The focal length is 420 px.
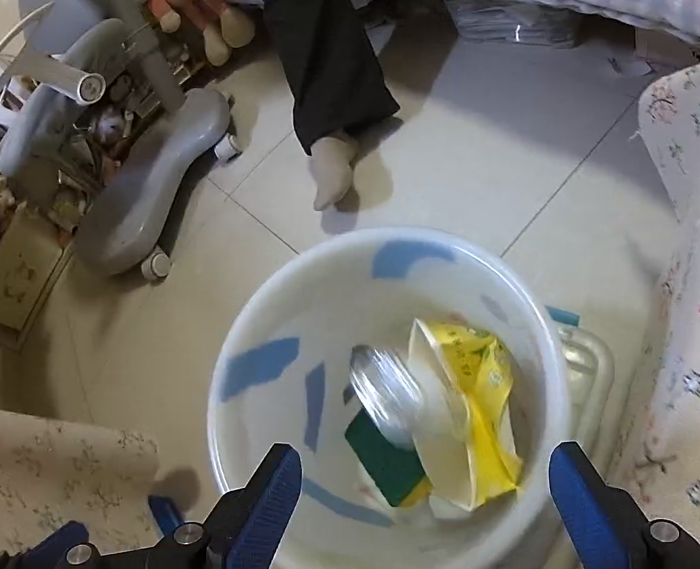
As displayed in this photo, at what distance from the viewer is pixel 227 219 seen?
0.840m

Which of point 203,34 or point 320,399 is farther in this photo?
point 203,34

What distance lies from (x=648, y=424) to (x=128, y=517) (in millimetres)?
608

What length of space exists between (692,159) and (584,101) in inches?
16.73

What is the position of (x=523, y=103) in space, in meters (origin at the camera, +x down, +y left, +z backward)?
(-0.334, -0.292, -0.650)

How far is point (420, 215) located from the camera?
24.41 inches

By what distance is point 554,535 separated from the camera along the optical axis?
258 mm

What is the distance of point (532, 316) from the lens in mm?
171

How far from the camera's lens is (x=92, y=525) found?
39.6 centimetres

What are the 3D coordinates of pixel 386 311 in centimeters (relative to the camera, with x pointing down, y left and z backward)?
(1.9, -2.5, -28.9)

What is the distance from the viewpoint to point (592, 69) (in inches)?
24.74

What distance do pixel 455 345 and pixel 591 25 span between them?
0.896m

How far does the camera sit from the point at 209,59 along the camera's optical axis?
4.025 ft

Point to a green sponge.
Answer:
[384, 461]

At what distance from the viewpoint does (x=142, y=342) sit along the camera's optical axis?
79.6 cm

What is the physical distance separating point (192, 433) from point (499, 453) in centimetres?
55.0

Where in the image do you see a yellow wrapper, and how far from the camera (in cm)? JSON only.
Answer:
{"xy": [485, 387], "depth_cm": 25.5}

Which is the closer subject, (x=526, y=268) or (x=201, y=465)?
(x=526, y=268)

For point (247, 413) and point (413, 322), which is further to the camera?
point (413, 322)
